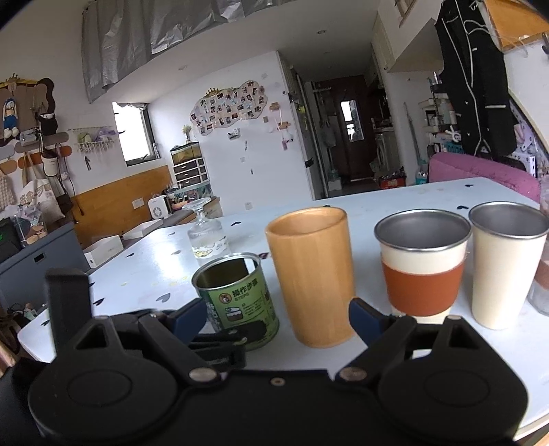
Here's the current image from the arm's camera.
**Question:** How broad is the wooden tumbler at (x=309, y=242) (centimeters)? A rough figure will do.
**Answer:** 6 centimeters

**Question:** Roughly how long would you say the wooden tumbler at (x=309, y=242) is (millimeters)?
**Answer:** 129 millimeters

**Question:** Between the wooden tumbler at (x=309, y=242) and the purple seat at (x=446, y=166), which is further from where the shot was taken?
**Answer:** the purple seat

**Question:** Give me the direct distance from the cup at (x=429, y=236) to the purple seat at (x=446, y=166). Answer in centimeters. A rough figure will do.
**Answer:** 94 centimeters

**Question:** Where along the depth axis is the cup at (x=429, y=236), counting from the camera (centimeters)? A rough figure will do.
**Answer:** 19 centimeters

